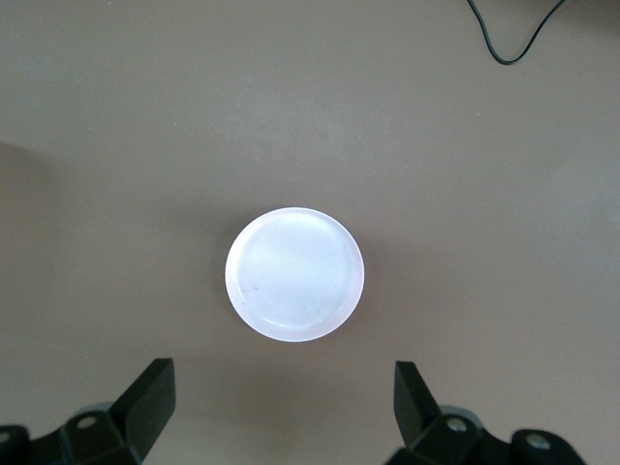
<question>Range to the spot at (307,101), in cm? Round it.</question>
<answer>48 cm.</answer>
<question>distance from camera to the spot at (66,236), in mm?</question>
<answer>501 mm.</answer>
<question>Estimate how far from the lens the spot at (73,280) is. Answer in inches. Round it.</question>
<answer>20 in.</answer>
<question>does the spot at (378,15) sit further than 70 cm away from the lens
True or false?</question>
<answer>False.</answer>
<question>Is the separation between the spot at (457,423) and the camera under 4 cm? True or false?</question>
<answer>False.</answer>
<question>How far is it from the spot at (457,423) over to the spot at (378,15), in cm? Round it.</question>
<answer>49 cm.</answer>
